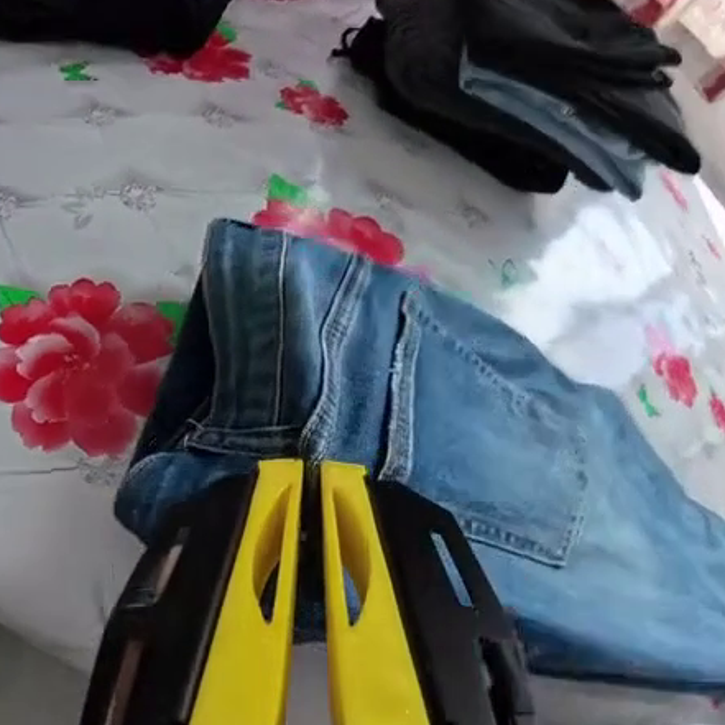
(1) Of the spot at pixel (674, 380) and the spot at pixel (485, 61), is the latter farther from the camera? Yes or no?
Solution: no
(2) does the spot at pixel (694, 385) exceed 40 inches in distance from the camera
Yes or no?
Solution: no
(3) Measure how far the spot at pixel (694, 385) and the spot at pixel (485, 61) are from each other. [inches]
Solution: approximately 22.0 inches
